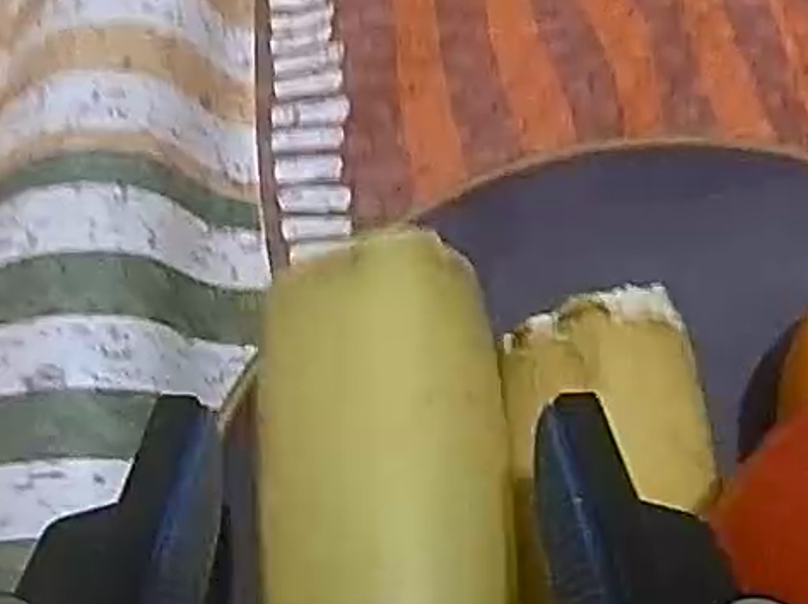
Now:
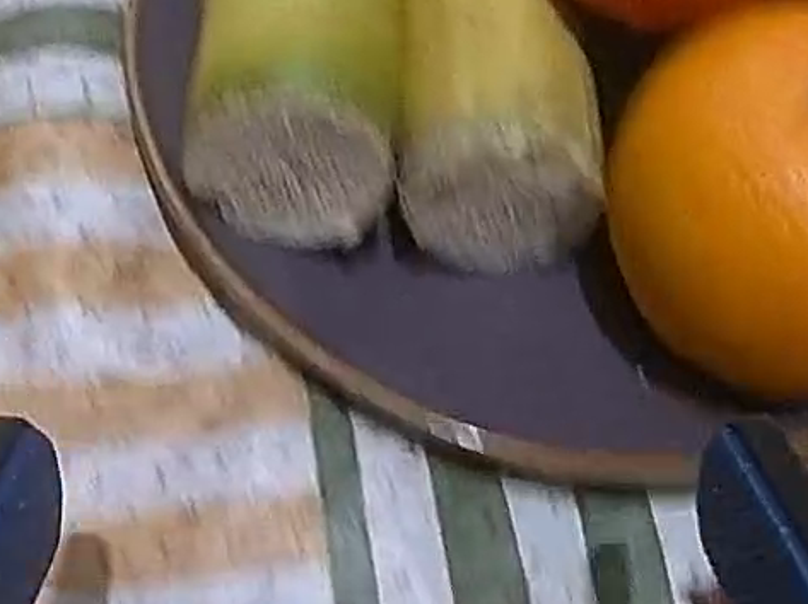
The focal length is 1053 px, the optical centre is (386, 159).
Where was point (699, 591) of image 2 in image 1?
out of view
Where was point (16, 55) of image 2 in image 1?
out of view
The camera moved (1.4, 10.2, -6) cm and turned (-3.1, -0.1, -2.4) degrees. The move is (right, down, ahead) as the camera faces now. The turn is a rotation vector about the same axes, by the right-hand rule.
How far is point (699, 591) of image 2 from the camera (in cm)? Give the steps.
In image 1: out of view, so can't triangulate
Depth ~ 16.0 cm
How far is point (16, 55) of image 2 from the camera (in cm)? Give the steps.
In image 1: out of view, so can't triangulate
Depth ~ 19.8 cm
